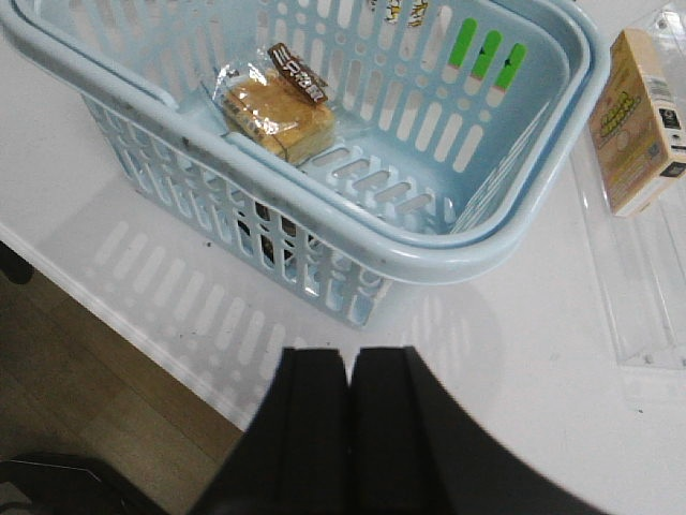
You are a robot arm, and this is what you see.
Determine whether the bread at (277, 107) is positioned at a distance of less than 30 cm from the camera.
no
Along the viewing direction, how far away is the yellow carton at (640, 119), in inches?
17.9
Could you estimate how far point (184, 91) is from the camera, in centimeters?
46.1
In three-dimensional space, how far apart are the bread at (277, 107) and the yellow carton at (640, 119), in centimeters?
30.8
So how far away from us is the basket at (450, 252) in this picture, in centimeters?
23.0
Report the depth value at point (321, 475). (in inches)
2.9
